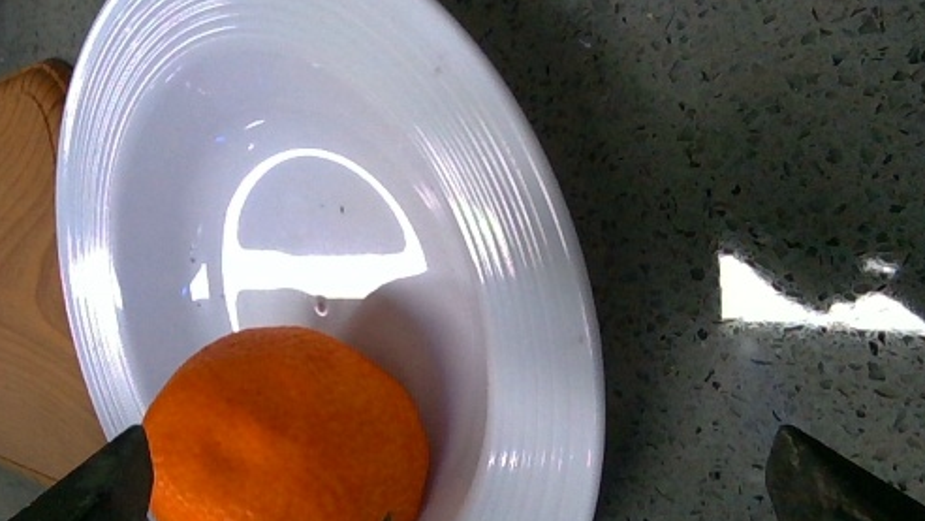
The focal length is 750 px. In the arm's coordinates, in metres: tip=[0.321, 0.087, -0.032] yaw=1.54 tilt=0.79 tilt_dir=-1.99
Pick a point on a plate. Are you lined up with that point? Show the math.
Plate: pixel (296, 147)
Spot straight below the gripper: (693, 313)
Offset right in the picture ≈ -0.117 m
Offset up in the picture ≈ 0.028 m
Picture right, in the arm's axes = (cos(yaw), sin(yaw)) = (cos(1.54), sin(1.54)) = (0.031, 1.000)
Picture up, in the arm's axes = (-sin(yaw), cos(yaw)) = (-1.000, 0.031)
Move = offset right × picture right + offset up × picture up = -0.117 × (0.031, 1.000) + 0.028 × (-1.000, 0.031) = (-0.032, -0.116) m
New position = tip + move = (0.321, 0.087) + (-0.032, -0.116) = (0.289, -0.029) m
Distance to move = √((-0.032)² + (-0.116)²) = 0.120 m
Lined up (within 0.02 m)? 0.120 ≥ 0.02, so no
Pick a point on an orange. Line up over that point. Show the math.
Orange: pixel (288, 442)
Spot straight below the gripper: (693, 313)
Offset right in the picture ≈ -0.065 m
Offset up in the picture ≈ -0.032 m
Picture right, in the arm's axes = (cos(yaw), sin(yaw)) = (cos(1.54), sin(1.54)) = (0.031, 1.000)
Picture up, in the arm's axes = (-sin(yaw), cos(yaw)) = (-1.000, 0.031)
Move = offset right × picture right + offset up × picture up = -0.065 × (0.031, 1.000) + (-0.032) × (-1.000, 0.031) = (0.030, -0.066) m
New position = tip + move = (0.321, 0.087) + (0.030, -0.066) = (0.351, 0.021) m
Distance to move = √(0.030² + (-0.066)²) = 0.072 m
Already lined up (within 0.02 m)? 0.072 ≥ 0.02, so no
